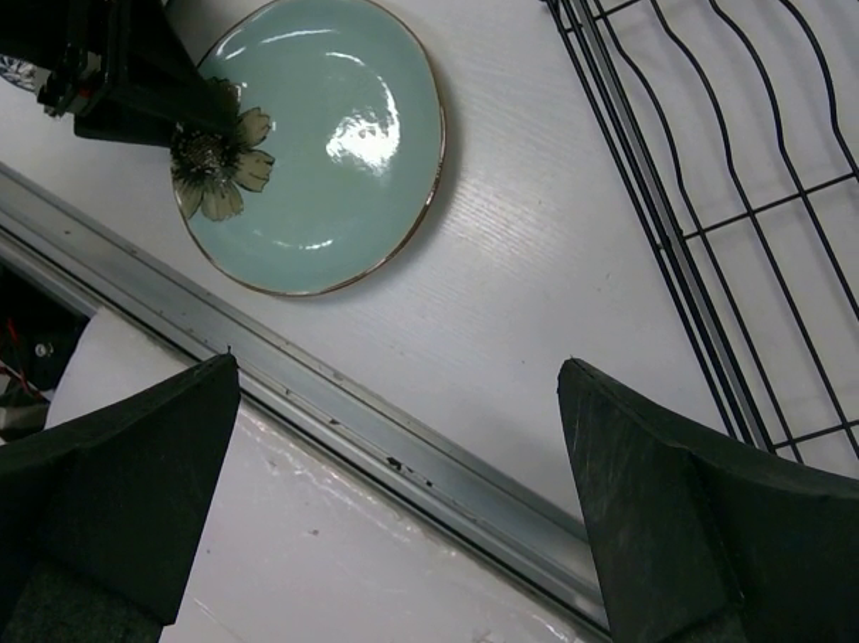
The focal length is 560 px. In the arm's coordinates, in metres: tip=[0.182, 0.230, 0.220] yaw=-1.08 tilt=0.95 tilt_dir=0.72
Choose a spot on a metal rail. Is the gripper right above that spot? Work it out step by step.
Metal rail: pixel (377, 438)
Going straight down, the gripper lands at: (511, 343)
Gap right in the picture ≈ -0.089 m
Gap up in the picture ≈ -0.065 m
Picture right, in the arm's axes = (cos(yaw), sin(yaw)) = (cos(-1.08), sin(-1.08)) = (0.471, -0.882)
Picture up, in the arm's axes = (-sin(yaw), cos(yaw)) = (0.882, 0.471)
Move = gap right × picture right + gap up × picture up = -0.089 × (0.471, -0.882) + (-0.065) × (0.882, 0.471) = (-0.099, 0.048) m
Target = tip + move = (0.182, 0.230) + (-0.099, 0.048) = (0.083, 0.278) m
Distance to move = √((-0.099)² + 0.048²) = 0.110 m
Lined up (within 0.02 m)? 0.110 ≥ 0.02, so no
